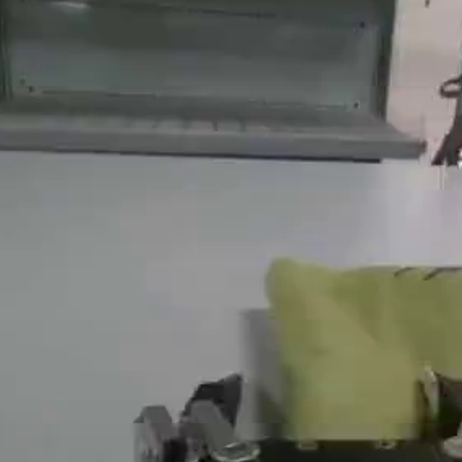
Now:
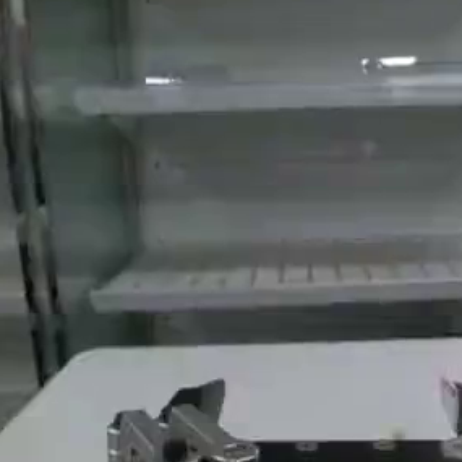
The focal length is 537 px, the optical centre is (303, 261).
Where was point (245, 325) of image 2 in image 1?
hidden
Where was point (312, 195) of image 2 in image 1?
[195, 50]
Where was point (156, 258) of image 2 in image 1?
[20, 104]
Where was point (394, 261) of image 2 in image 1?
[273, 122]
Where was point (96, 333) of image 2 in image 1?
out of view
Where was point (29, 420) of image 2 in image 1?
out of view
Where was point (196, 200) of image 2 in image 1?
[68, 43]
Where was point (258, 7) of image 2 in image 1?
out of view
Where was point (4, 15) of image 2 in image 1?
out of view
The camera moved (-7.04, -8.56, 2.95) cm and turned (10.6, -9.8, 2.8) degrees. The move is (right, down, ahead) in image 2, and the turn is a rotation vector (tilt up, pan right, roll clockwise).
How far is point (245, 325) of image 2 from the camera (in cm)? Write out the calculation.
Same point in image 1: hidden, so can't triangulate
Estimated depth ≈ 136.1 cm
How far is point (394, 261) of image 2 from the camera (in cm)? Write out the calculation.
Same point in image 1: (273, 122)
Lens distortion: small
With the camera's turn undone = (273, 122) rotated by (-10.6, 9.8, -2.8) degrees = (361, 223)
Disparity in y = 223 - 261 = -38 px
Pixels from centre = 223 - 261 = -38 px
Depth = (focal length · move down - pixels from centre · move ahead) / disparity = (537 · (-8.56) - (-38) · 2.95) / (-38) = (-4596.72 - (-112.1)) / (-38) = -4484.62 / (-38) = 118.0 cm
